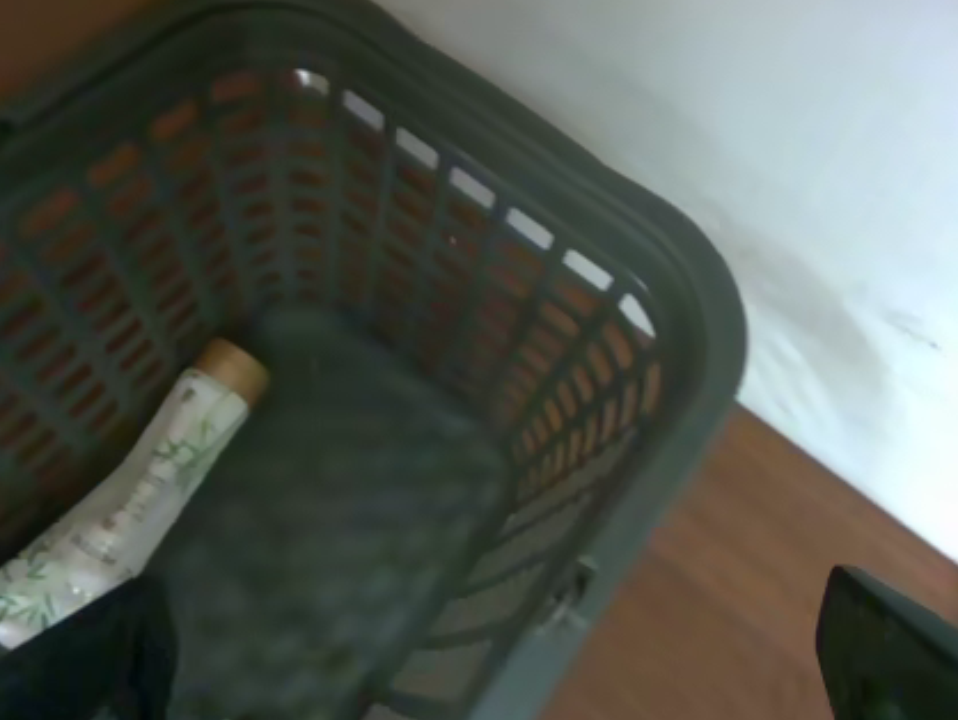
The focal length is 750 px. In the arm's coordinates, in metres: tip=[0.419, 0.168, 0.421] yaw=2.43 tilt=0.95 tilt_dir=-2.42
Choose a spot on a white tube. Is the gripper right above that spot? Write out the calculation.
White tube: at (90, 553)
Going straight down, the gripper lands at: (367, 707)
Offset right in the image ≈ -0.163 m
Offset up in the image ≈ 0.074 m
Image right, in the arm's axes = (cos(yaw), sin(yaw)) = (cos(2.43), sin(2.43)) = (-0.757, 0.653)
Image up, in the arm's axes = (-sin(yaw), cos(yaw)) = (-0.653, -0.757)
Move = offset right × image right + offset up × image up = -0.163 × (-0.757, 0.653) + 0.074 × (-0.653, -0.757) = (0.075, -0.162) m
Goal = tip + move = (0.419, 0.168) + (0.075, -0.162) = (0.494, 0.006) m
Distance to move = √(0.075² + (-0.162)²) = 0.179 m
Lined up (within 0.02 m)? 0.179 ≥ 0.02, so no
